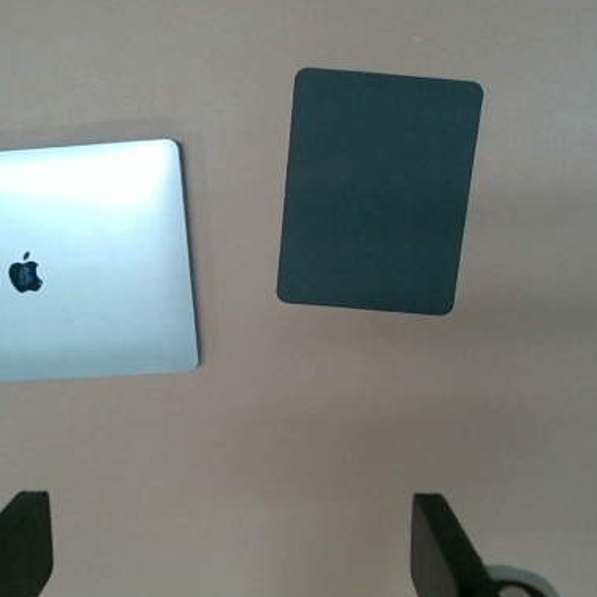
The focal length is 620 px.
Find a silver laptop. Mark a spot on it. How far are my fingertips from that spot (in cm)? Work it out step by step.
Where the fingertips would meet: pixel (230, 525), depth ≈ 16.4 cm
Silver laptop: pixel (30, 263), depth ≈ 55.9 cm
Ahead = object depth - fingertip depth = 55.9 - 16.4 = 39.5 cm
Right of the fingertips ≈ -20.8 cm
Down from the fingertips ≈ -8.9 cm
Straight-line distance = √(ahead² + right² + down²) = √(39.5² + (-20.8)² + (-8.9)²) = 45.5 cm
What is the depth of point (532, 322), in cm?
57.4
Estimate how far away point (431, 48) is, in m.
0.525
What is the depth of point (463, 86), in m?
0.530
